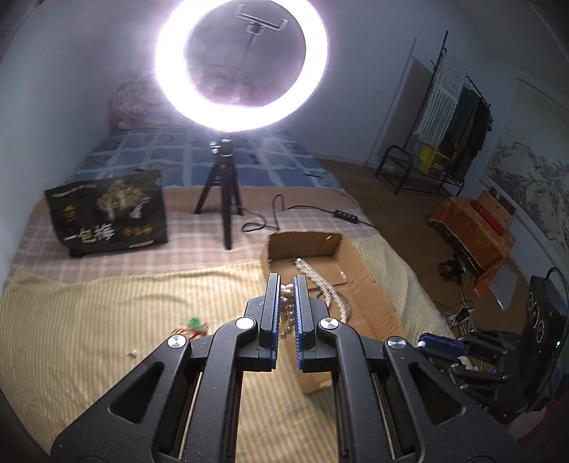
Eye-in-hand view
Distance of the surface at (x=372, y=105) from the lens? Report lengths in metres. 1.72 m
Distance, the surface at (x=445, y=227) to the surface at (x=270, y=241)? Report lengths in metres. 1.64 m
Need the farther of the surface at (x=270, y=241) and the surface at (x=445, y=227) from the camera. The surface at (x=445, y=227)
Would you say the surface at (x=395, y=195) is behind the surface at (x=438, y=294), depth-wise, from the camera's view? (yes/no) Yes
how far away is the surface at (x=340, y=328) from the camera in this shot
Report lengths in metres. 0.07 m
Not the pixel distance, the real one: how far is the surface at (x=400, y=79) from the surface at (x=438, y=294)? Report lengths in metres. 1.91 m
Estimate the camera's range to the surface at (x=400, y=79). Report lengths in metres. 1.57 m
